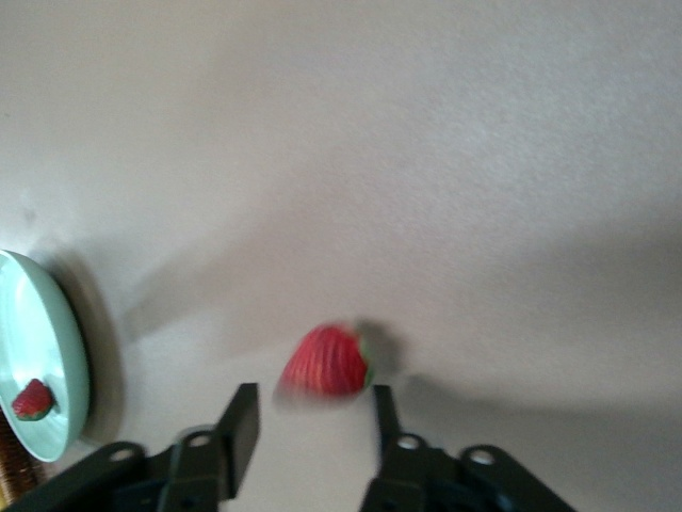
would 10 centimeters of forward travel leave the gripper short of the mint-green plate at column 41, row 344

Yes

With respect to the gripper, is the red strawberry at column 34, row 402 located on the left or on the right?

left

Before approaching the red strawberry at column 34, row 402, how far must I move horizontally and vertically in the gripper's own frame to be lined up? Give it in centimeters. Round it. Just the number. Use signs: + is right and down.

-29, 11

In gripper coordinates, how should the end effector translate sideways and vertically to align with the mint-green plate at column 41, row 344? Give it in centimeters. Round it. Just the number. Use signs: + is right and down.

-29, 6

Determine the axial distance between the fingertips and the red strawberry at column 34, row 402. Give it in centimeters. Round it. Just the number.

23

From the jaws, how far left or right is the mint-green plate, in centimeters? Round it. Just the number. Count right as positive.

-29

